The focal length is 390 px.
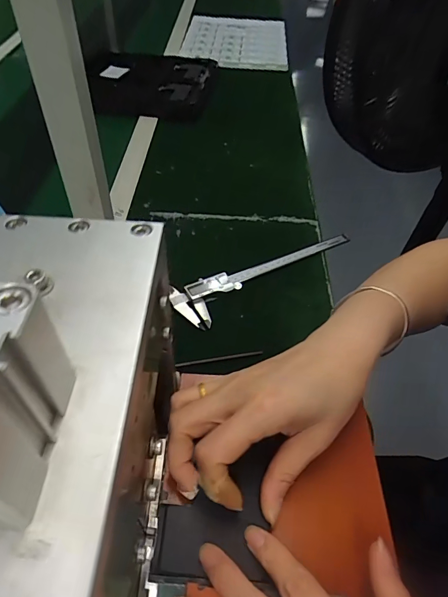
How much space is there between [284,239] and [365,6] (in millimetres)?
284

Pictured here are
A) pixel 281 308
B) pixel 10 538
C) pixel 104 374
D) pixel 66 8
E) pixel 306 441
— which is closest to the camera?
pixel 10 538

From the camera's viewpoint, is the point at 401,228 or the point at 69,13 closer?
the point at 69,13

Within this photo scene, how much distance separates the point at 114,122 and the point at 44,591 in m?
0.870

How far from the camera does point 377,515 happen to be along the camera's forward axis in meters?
0.228

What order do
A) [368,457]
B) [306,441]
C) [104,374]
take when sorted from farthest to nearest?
1. [368,457]
2. [306,441]
3. [104,374]

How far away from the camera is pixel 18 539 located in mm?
92

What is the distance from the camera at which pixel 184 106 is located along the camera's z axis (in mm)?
857

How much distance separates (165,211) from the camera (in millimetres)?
619

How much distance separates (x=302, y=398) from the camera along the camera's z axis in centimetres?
20.7

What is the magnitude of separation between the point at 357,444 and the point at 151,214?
481 millimetres

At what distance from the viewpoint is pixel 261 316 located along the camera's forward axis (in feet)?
1.591

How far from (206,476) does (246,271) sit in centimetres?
36.0

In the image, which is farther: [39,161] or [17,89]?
[39,161]

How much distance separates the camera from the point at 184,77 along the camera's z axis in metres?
0.936

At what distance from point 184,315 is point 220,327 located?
1.80 inches

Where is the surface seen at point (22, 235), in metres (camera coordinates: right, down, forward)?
(-0.093, -0.028, 0.181)

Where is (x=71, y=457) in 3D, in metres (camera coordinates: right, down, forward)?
(-0.047, 0.049, 0.110)

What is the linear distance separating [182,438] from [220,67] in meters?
1.082

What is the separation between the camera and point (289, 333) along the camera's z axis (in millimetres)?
473

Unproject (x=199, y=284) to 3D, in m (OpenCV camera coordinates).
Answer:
(-0.032, -0.013, 0.497)

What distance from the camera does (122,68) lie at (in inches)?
36.77

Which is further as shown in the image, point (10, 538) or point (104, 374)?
point (104, 374)
